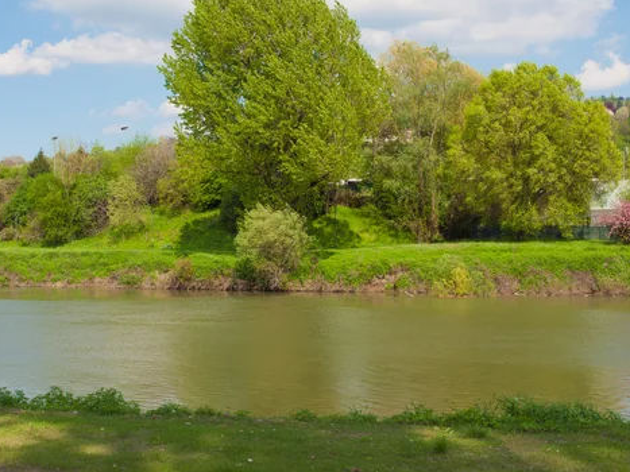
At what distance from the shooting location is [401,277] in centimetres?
4077

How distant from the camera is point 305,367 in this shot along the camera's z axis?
20316mm

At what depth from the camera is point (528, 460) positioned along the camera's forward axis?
8687 millimetres

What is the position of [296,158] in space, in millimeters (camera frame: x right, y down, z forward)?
(-1187, -4842, 43182)

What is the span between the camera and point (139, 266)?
45.8 m

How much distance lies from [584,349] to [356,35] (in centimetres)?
2810

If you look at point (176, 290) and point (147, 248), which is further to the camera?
point (147, 248)

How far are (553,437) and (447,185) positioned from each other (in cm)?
4189

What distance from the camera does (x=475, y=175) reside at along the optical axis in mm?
47960

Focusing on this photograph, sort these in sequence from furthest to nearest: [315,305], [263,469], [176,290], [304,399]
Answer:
[176,290] > [315,305] > [304,399] > [263,469]

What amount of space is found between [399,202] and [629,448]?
4248cm

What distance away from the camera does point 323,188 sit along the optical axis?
48609mm

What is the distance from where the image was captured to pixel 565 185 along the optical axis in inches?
1856

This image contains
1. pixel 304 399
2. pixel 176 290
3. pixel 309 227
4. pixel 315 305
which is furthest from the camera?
pixel 309 227

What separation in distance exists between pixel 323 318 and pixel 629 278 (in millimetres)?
18563

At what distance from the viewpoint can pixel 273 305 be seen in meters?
35.7

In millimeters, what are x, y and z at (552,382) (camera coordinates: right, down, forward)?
(6187, 3819, 18495)

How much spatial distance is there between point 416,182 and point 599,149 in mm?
12163

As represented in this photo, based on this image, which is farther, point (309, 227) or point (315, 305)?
point (309, 227)

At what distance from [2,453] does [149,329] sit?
19.3 metres

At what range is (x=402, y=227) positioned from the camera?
52.5 m

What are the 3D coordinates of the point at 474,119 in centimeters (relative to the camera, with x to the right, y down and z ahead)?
(1080, -794, 4765)
